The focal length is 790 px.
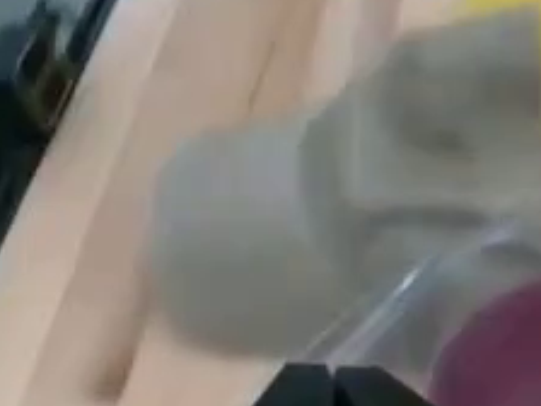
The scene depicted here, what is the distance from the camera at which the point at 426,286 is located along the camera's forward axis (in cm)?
31.1

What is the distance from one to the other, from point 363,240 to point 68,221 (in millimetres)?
164

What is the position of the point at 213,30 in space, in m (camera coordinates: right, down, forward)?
(-0.034, -0.103, 0.471)

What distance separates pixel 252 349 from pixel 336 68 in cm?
17.3

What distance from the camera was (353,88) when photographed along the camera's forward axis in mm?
341

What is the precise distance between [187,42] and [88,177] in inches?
4.29

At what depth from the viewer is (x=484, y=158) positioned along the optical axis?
1.177 ft

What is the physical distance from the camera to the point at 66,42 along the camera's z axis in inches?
18.87

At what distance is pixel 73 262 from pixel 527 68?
0.235 m

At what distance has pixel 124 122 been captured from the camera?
0.436 metres

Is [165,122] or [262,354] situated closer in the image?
[262,354]

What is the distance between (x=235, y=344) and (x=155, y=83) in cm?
17.9

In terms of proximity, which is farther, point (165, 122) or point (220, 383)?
point (165, 122)

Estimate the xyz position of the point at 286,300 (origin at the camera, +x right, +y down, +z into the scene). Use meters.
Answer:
(0.007, 0.042, 0.333)

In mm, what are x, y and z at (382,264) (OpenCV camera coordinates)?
(45, 25, 315)

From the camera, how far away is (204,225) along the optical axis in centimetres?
34.2

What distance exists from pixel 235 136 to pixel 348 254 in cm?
8.3

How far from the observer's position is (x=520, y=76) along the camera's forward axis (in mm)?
365

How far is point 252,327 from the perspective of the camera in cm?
34.0

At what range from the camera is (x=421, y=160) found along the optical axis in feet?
1.116
